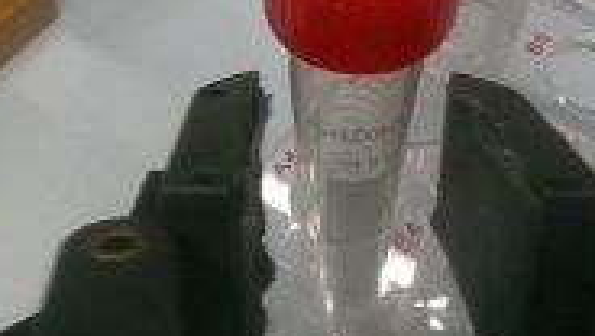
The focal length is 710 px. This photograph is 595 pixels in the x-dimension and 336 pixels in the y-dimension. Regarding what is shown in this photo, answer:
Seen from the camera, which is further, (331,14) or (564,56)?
(564,56)

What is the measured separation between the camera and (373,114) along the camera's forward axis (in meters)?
0.068

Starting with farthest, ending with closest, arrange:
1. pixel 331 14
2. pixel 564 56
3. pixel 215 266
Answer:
pixel 564 56 > pixel 215 266 > pixel 331 14

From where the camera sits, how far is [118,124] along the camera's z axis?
0.212 meters

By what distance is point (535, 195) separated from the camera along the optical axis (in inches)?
2.83

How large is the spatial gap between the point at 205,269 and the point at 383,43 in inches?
1.28

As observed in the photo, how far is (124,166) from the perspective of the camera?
204 millimetres

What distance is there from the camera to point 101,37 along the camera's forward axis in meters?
0.231

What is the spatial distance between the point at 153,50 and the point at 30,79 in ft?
0.132

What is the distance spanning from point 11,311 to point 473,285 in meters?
0.134

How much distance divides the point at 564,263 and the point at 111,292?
0.147 ft

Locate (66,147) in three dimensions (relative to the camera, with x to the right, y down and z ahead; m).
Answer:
(-0.069, -0.006, 0.209)

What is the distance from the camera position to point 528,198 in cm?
7.3

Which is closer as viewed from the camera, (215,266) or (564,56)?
(215,266)

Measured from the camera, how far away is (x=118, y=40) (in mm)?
230

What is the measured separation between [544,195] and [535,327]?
1.5 cm

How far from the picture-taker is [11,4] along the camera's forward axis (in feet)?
0.719

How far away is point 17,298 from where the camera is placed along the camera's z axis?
0.184m

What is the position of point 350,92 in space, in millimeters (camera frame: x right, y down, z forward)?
(5, -7, 64)

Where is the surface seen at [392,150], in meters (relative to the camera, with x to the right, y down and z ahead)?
(0.010, -0.002, 0.076)

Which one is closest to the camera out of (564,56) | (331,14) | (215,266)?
(331,14)

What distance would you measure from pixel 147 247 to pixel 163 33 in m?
0.173
